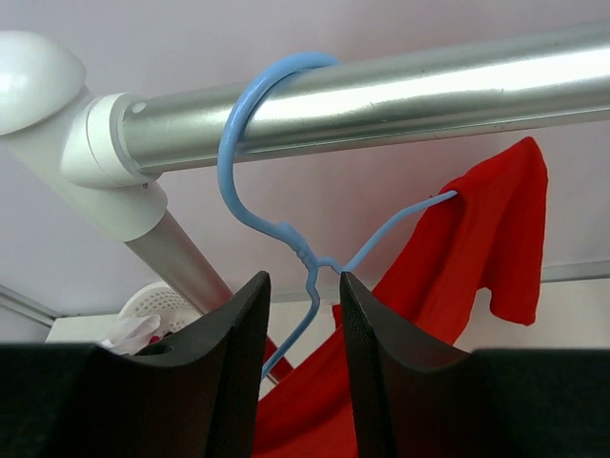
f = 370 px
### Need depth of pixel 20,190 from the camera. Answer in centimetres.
approximately 48.8 cm

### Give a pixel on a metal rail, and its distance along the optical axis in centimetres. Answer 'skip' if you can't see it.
400,91, 7.9 cm

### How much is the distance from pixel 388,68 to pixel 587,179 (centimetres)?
approximately 46.1 cm

